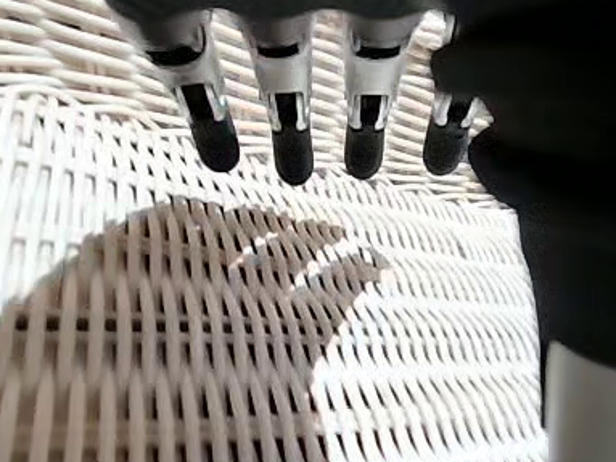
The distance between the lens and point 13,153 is 153 millimetres.
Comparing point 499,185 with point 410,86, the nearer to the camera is point 499,185.
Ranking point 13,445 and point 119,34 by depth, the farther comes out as point 119,34.
